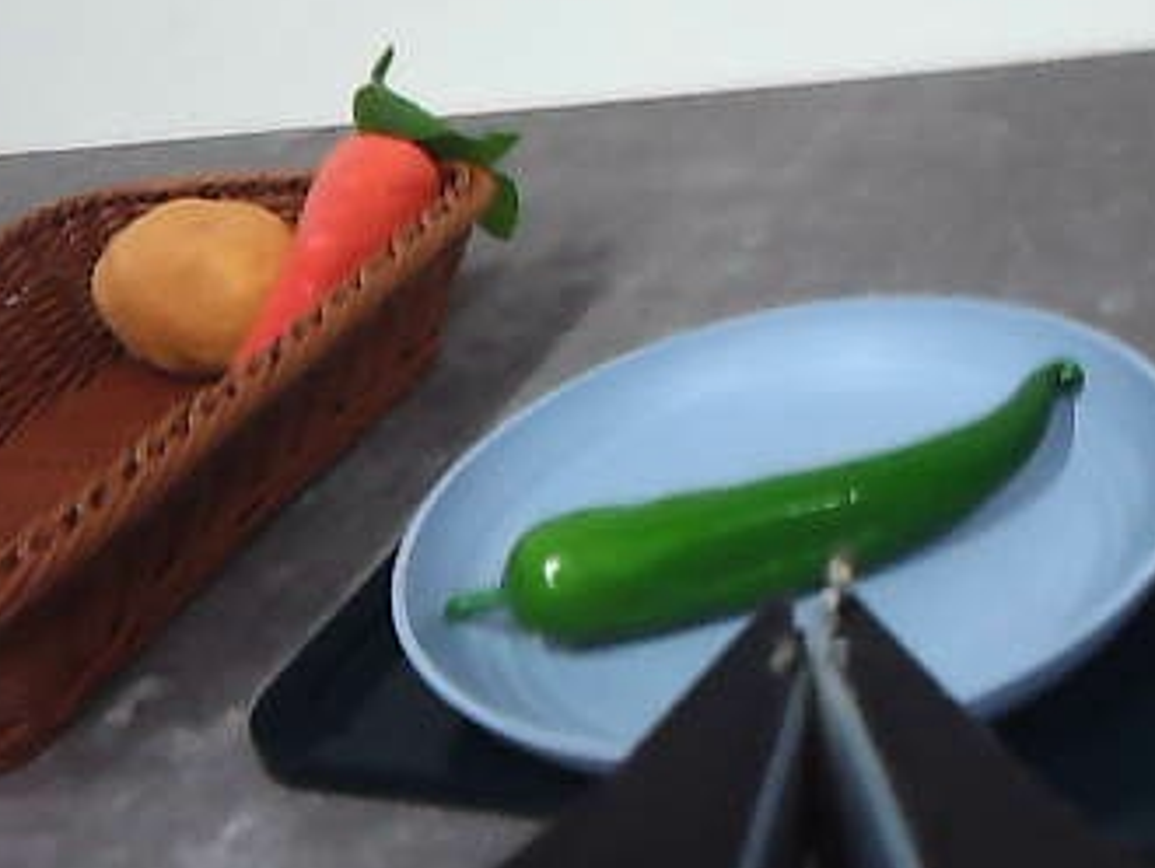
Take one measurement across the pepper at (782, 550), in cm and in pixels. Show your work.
Real span ≈ 2.9 cm
Endpoints: (760, 478), (797, 594)
Span in pixels = √((797 − 760)² + (594 − 478)²) = 122 px
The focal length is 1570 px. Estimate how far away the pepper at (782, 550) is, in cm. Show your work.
Depth = focal length × real span ÷ span in pixels = 1570 × 2.9 ÷ 122 = 37.3 cm
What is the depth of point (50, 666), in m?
0.382
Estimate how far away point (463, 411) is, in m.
0.526
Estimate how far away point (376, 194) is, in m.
0.524
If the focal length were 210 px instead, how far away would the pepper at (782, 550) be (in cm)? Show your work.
Depth = focal length × real span ÷ span in pixels = 210 × 2.9 ÷ 122 = 5.0 cm
